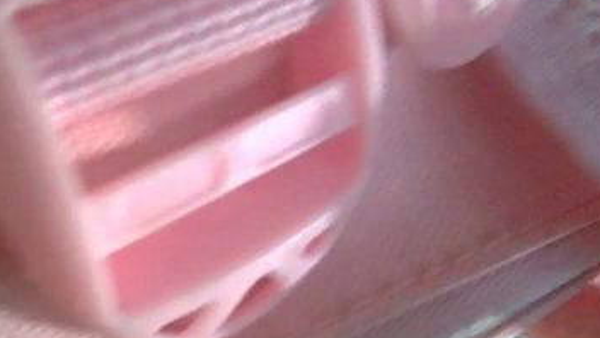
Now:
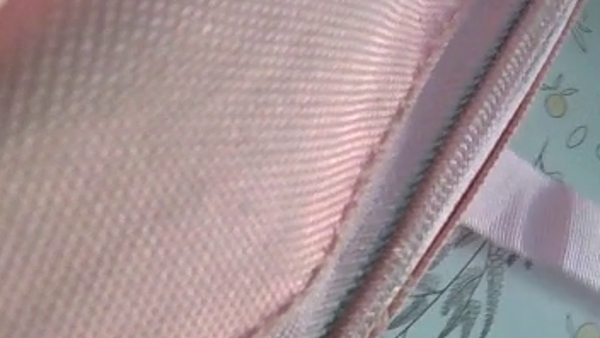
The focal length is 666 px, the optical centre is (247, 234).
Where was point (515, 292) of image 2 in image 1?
out of view
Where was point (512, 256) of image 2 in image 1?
out of view
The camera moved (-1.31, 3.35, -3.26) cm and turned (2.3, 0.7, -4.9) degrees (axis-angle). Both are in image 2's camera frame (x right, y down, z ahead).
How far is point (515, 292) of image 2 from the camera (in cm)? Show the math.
Same point in image 1: out of view, so can't triangulate
Depth ≈ 19.4 cm
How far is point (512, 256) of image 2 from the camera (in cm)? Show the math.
Same point in image 1: out of view, so can't triangulate
Depth ≈ 19.6 cm
